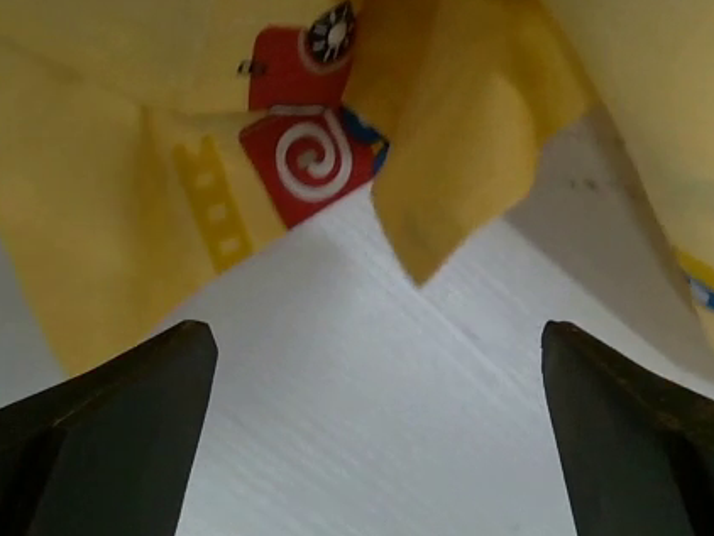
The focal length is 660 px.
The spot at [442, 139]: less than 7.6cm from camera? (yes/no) No.
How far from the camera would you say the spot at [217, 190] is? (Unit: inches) Approx. 7.8in.
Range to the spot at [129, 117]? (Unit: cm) Approx. 18.4cm.
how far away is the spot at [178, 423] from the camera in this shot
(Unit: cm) Approx. 12.9cm.
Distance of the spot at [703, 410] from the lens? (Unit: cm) Approx. 8.9cm.
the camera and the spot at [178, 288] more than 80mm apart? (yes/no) Yes.
